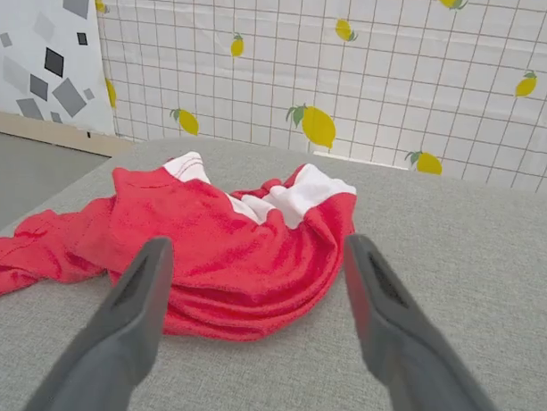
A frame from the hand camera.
Prompt: Work out how far the garment seen at [208, 244] is from the camera's viewpoint. Answer in a sentence.
Response: Along the camera's viewing axis, the garment seen at [208, 244] is 0.266 meters out.

Prompt: Which one's further back, the point at [130, 91] or the point at [402, 372]? Answer in a sentence.
Response: Of the pair the point at [130, 91] and the point at [402, 372], the one farther out is the point at [130, 91].

Prompt: Verify: the point at [512, 186] has smaller depth from the camera than the point at [439, 306]. (yes/no)
Response: no

Prompt: Distance of the point at [439, 306] relative to the point at [12, 281]? Answer in a sentence.
Response: As the crow flies, the point at [12, 281] to the point at [439, 306] is 0.293 meters.

